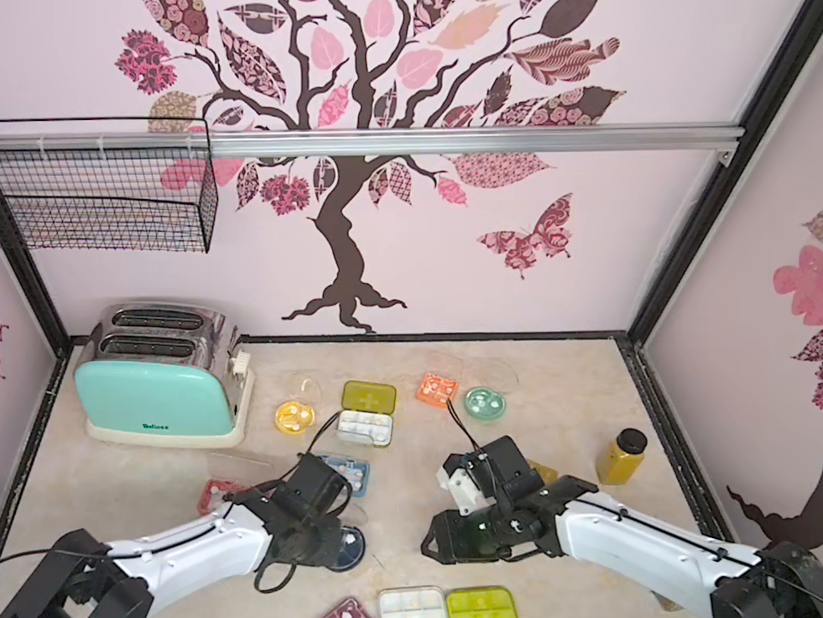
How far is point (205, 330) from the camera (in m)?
1.015
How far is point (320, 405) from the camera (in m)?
1.118
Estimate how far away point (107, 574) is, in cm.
48.9
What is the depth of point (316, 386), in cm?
116.9
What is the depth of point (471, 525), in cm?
78.1
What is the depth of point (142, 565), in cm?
49.4
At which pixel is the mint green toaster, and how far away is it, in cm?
(164, 375), 97.8 cm
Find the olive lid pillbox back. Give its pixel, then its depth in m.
(366, 416), 1.103 m
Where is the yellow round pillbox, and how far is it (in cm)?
(294, 418), 109.6 cm
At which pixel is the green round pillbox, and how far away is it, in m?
(482, 403), 1.127 m
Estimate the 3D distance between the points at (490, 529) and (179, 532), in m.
0.392
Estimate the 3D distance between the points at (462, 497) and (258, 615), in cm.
34.5
